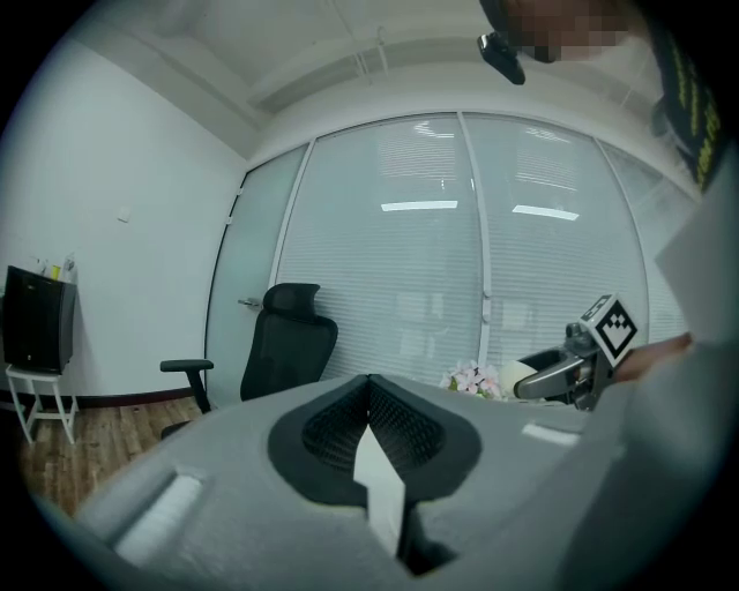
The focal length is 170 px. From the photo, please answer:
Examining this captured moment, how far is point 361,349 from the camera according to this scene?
2.489 feet

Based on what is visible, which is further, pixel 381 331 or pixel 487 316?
pixel 381 331

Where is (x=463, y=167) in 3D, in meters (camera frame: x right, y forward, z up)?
(0.493, 0.723, 0.648)

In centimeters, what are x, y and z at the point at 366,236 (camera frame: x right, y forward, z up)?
(-0.9, 83.6, 28.1)

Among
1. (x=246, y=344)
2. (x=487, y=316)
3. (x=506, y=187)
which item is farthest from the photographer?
(x=246, y=344)

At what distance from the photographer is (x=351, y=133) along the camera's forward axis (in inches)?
39.91

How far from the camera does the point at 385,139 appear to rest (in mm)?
909

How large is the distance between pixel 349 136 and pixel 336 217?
0.728 meters

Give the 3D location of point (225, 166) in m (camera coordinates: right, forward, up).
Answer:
(-1.434, 1.222, 1.270)

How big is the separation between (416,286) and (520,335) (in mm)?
473

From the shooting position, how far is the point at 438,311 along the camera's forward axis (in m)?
0.681

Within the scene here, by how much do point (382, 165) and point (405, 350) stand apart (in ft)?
3.268

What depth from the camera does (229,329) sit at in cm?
111.7

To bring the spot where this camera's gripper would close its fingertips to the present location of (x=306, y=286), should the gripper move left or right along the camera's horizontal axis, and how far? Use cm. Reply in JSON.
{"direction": "left", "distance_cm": 28.8}

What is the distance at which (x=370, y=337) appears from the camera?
75.6cm

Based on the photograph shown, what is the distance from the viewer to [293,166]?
1.137 metres

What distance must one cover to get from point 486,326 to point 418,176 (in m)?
0.794

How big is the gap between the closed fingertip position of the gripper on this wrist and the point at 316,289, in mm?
667

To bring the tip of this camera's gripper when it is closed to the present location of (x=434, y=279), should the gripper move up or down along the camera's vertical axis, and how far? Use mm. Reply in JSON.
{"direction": "up", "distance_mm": 107}

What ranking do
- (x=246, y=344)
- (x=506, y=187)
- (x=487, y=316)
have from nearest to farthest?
(x=487, y=316), (x=506, y=187), (x=246, y=344)

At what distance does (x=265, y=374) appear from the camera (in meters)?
0.695

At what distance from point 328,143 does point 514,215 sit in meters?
1.320

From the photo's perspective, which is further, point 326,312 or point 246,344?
point 246,344

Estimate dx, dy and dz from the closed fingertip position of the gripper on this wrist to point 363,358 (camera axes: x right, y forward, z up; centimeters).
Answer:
(-3.1, 64.0, -24.1)

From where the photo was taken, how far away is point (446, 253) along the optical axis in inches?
27.70

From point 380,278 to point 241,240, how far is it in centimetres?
122.3
